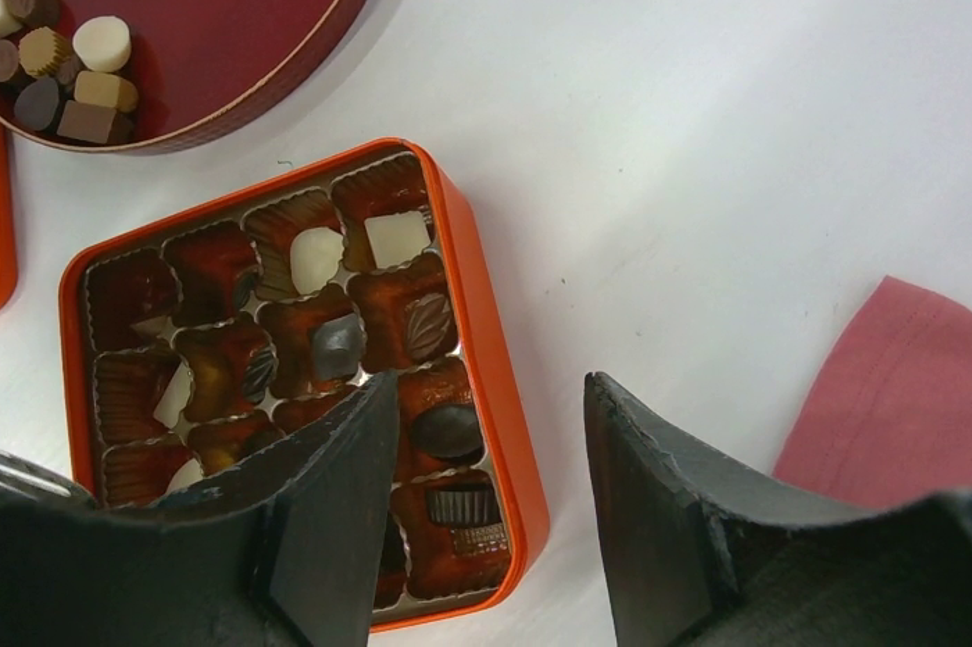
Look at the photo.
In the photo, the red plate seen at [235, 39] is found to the left of the gripper.
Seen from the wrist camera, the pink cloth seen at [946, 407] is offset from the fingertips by 7 inches to the right.
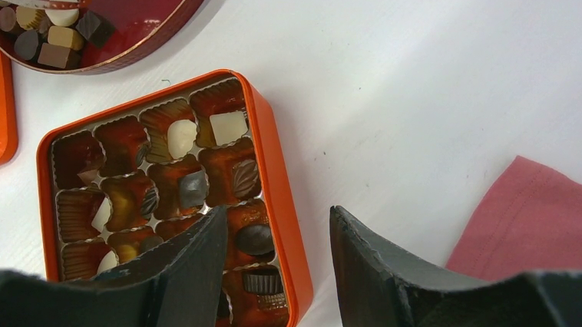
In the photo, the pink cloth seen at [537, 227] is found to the right of the gripper.
